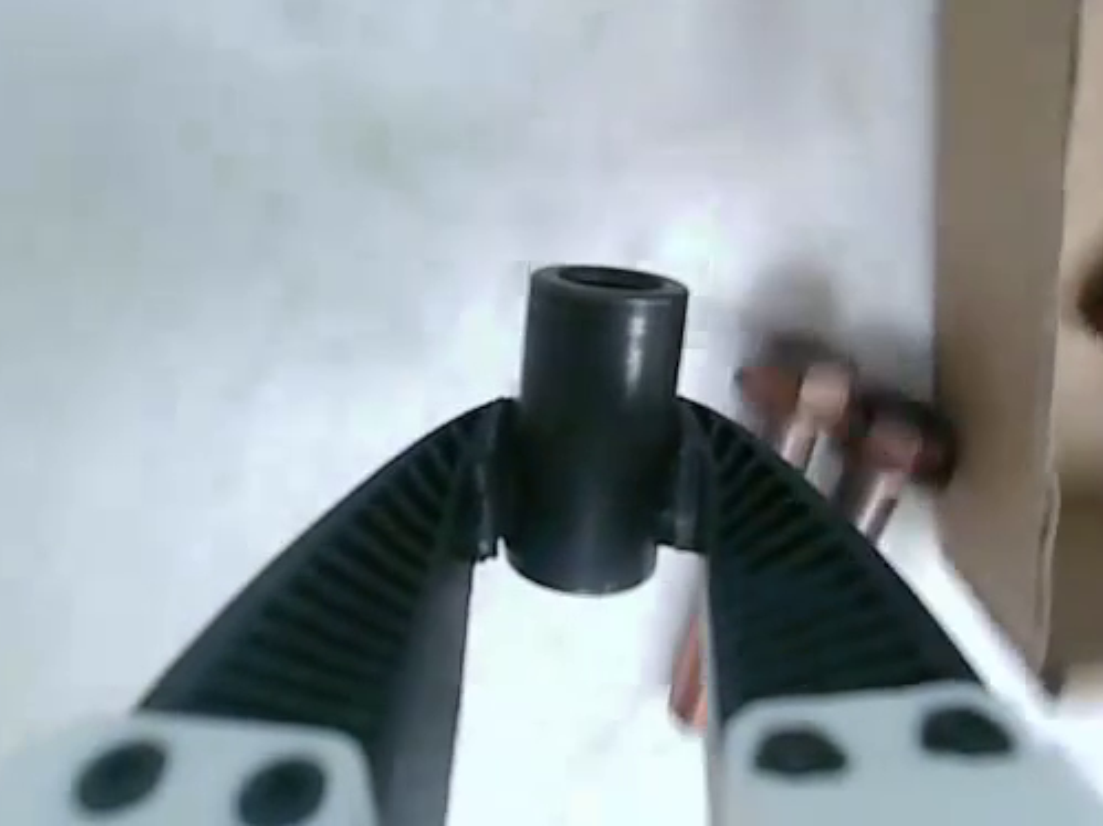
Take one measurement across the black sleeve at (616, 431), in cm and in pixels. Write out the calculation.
Real size: about 2.2 cm
Edges: (504, 426), (679, 434)
Size in pixels = sqrt((679 - 504)^2 + (434 - 426)^2) = 175 px
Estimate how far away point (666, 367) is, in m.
0.117
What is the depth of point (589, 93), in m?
0.146
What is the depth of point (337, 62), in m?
0.141
